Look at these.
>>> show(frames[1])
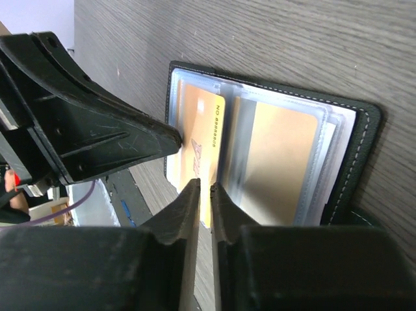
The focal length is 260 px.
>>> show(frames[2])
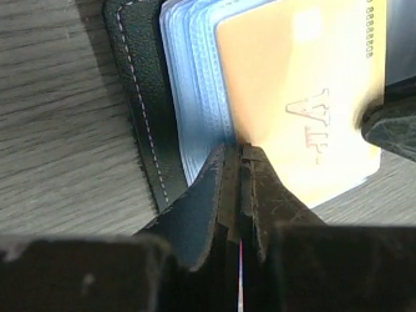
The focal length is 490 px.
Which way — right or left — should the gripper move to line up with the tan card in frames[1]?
Right.
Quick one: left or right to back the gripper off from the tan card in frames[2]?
Left.
